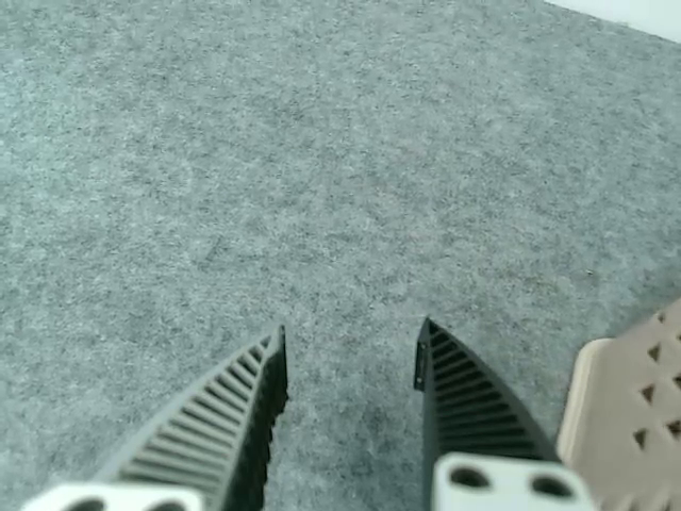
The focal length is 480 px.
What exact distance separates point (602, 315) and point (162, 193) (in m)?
0.195

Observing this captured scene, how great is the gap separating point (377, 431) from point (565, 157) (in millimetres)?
162

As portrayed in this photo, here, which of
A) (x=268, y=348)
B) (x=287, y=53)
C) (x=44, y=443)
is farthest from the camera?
(x=287, y=53)

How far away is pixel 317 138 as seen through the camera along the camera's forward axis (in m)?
0.228

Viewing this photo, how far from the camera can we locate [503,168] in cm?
23.3

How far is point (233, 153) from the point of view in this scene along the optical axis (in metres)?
0.217

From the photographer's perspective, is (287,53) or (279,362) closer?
(279,362)

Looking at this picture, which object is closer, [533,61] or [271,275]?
[271,275]

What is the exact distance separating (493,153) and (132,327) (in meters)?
0.179

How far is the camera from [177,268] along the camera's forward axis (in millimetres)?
191

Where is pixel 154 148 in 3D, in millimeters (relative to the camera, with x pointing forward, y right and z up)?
(213, -77, 45)

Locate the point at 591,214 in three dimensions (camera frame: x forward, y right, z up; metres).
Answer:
(0.228, 0.122, 0.017)

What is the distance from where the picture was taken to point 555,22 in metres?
0.279

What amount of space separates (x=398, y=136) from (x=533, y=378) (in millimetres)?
123

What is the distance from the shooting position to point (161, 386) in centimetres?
17.3

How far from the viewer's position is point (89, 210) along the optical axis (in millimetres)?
196

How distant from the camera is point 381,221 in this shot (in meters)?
0.212

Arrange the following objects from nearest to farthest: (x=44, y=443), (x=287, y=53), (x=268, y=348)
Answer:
(x=268, y=348), (x=44, y=443), (x=287, y=53)

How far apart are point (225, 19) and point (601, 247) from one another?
21.7 centimetres

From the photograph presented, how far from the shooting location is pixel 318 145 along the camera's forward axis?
0.742ft

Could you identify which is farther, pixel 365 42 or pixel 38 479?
pixel 365 42

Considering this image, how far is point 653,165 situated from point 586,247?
0.219 feet

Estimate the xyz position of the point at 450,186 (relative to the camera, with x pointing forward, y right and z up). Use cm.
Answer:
(22.5, 5.5, 3.0)
